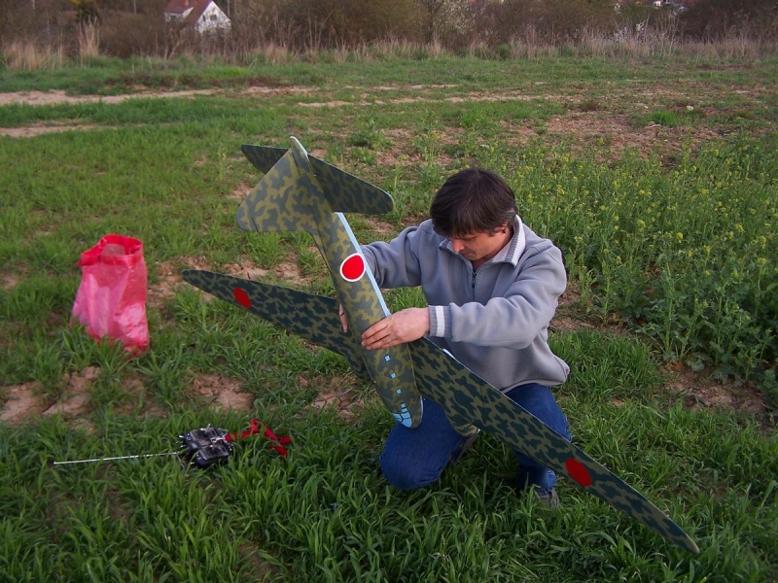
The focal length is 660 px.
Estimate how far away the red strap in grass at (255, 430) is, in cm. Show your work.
Edge pixels: (226, 435), (287, 453)
Actual size ≈ 28.6 cm
Size in the image = √((287 - 226)² + (453 - 435)²) = 64 px
Depth = focal length × actual size / size in the image = 660 × 28.6 / 64 = 294.9 cm
